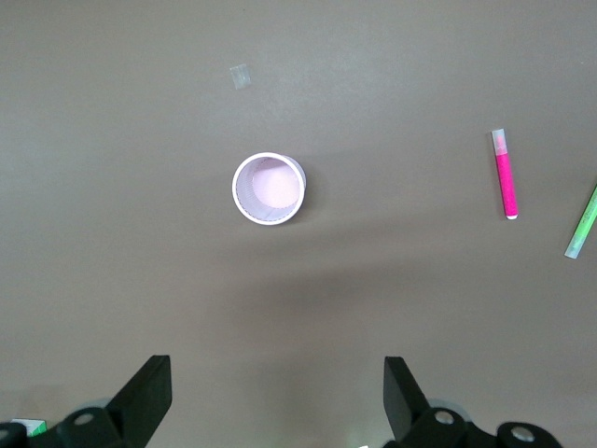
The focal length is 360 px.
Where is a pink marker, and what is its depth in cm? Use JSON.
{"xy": [505, 170], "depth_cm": 51.2}
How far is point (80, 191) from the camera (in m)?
0.57
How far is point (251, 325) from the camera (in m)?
0.60
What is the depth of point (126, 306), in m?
0.61
